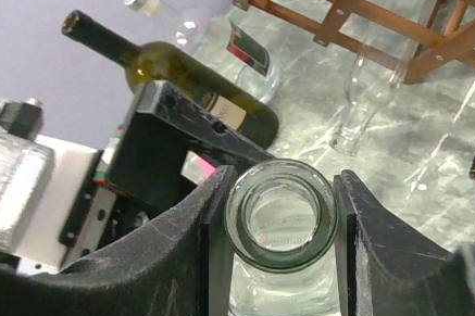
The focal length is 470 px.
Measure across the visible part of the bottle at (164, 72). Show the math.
Actual size: about 28.9 cm
Edge pixels: (62, 27), (278, 122)
Size in pixels = sqrt((278 - 62)^2 + (122 - 27)^2) = 236 px
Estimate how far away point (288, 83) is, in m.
0.683
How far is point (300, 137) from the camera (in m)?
0.627
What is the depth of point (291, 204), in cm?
12.2
